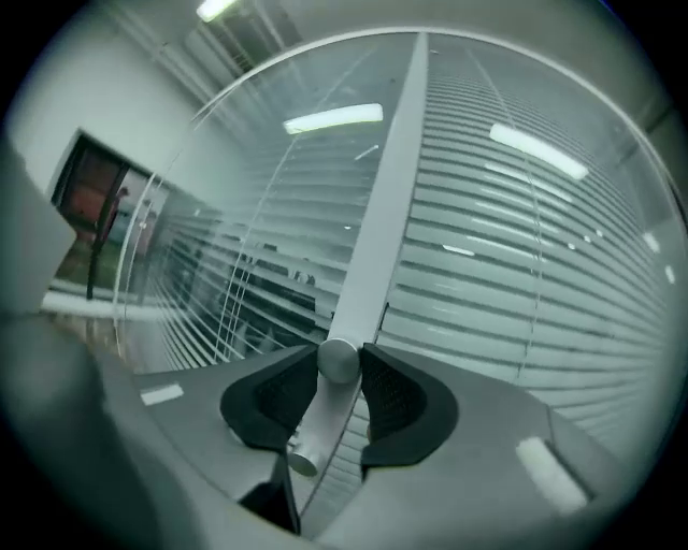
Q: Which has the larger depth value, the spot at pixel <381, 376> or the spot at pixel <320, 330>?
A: the spot at pixel <320, 330>
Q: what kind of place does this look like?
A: it looks like an indoor room, maybe an office or lab, with pale walls.
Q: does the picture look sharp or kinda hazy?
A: kinda hazy, with a greenish tint
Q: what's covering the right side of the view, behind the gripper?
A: it's a set of horizontal window blinds.
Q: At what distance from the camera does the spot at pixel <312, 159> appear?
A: 187 millimeters
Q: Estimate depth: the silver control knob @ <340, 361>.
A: 110 millimeters
